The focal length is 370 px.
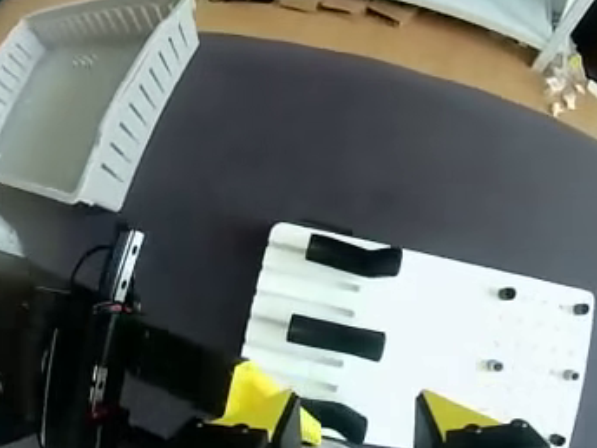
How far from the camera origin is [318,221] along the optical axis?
301 millimetres

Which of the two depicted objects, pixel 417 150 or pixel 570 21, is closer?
pixel 417 150

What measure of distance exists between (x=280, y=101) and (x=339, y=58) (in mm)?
79

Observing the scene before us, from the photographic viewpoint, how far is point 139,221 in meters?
0.322

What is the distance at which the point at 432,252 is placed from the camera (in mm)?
283

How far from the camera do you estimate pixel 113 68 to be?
0.386m

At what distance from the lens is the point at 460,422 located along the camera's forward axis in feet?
0.257

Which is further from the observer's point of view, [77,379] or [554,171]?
[554,171]

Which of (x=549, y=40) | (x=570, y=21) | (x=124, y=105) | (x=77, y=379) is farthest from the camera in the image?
(x=549, y=40)

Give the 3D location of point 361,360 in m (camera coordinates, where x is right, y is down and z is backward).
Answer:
(0.046, 0.103, -0.261)

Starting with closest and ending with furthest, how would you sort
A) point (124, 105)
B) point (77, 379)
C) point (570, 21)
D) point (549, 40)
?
1. point (77, 379)
2. point (124, 105)
3. point (570, 21)
4. point (549, 40)

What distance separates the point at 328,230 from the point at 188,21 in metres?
0.266

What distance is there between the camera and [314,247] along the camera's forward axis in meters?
0.265

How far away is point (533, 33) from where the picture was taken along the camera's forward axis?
1.057 m

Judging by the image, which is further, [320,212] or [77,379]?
[320,212]

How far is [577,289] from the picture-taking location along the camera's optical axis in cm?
25.7

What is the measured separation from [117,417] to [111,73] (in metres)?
0.398

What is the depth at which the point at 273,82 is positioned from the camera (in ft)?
1.145

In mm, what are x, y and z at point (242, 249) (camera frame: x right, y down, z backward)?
(-47, 20, -302)

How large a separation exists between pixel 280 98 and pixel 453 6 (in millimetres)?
1195

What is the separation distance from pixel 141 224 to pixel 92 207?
2.71 inches

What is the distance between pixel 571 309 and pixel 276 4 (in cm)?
155.4

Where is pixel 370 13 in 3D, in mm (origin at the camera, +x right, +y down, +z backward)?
(248, -869, -1303)
